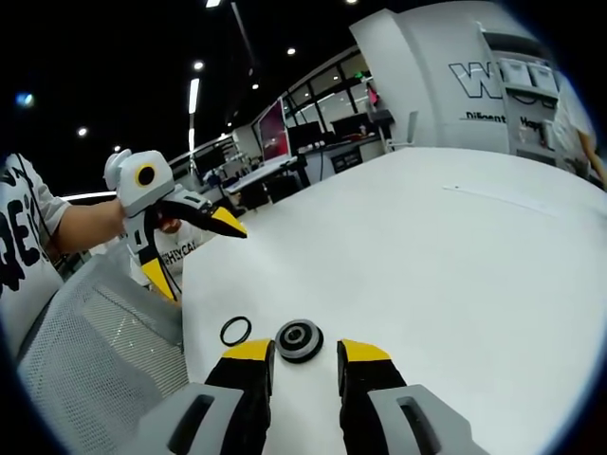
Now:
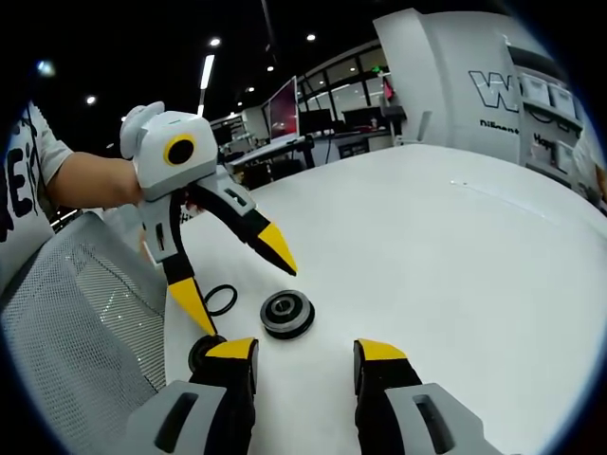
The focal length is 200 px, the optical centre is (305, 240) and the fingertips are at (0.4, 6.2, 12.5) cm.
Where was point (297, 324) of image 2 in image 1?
[308, 350]
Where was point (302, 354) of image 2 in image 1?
[314, 375]
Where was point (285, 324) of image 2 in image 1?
[297, 351]
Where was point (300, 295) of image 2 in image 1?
[308, 323]
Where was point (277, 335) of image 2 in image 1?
[291, 360]
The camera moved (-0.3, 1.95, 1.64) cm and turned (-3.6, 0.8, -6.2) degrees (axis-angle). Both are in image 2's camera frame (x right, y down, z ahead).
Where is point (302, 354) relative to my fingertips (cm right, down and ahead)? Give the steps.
Same point in image 1: (314, 375)
Lens distortion: too large to triangulate
Estimated depth ≈ 13.5 cm
Right of the camera ≈ -0.3 cm
Down from the camera ≈ 8.6 cm
From the fingertips = (right, down, depth) − fingertips = (-0.3, 8.6, 13.5) − (0.4, 6.2, 12.5) = (-0.7, 2.4, 1.0) cm
Between the fingers? no
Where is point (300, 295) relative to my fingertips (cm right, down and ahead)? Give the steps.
Same point in image 1: (308, 323)
Lens distortion: too large to triangulate
Estimated depth ≈ 16.4 cm
Right of the camera = (x − centre x) × depth ÷ focal length = (300 − 305) × 16.4 ÷ 200 = -0.4 cm
Down from the camera = (y − centre y) × depth ÷ focal length = (295 − 240) × 16.4 ÷ 200 = 4.5 cm
From the fingertips = (right, down, depth) − fingertips = (-0.4, 4.5, 16.4) − (0.4, 6.2, 12.5) = (-0.8, -1.7, 3.9) cm
Between the fingers? no
